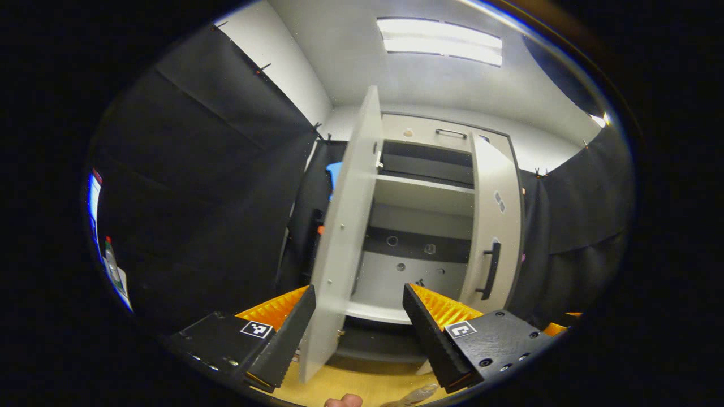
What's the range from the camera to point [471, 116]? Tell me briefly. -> Relative to the camera, point [471, 116] sits at a depth of 1.94 m.
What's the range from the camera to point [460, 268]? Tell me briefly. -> Relative to the camera, point [460, 268] sits at a depth of 0.62 m.
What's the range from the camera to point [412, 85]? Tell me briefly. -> Relative to the camera, point [412, 85] sits at a depth of 1.79 m.
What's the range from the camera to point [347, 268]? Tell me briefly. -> Relative to the camera, point [347, 268] sits at a depth of 0.34 m.
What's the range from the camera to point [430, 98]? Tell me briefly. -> Relative to the camera, point [430, 98] sits at a depth of 1.94 m.
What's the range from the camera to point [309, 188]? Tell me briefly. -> Relative to the camera, point [309, 188] sits at a depth of 1.25 m.
